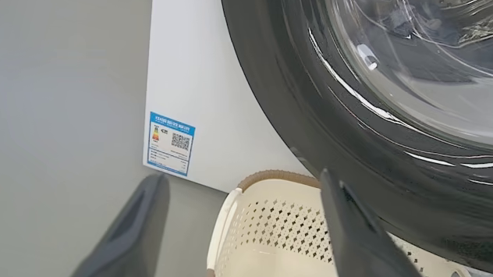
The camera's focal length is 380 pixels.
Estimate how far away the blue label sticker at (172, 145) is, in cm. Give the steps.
Actual size ≈ 6.6 cm
Edge pixels: (147, 140), (191, 149)
Size in pixels = √((191 − 147)² + (149 − 140)²) = 45 px
Depth = focal length × actual size ÷ size in pixels = 380 × 6.6 ÷ 45 = 55.7 cm
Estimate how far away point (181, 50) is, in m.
0.435
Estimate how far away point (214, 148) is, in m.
0.526
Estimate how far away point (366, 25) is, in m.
0.395
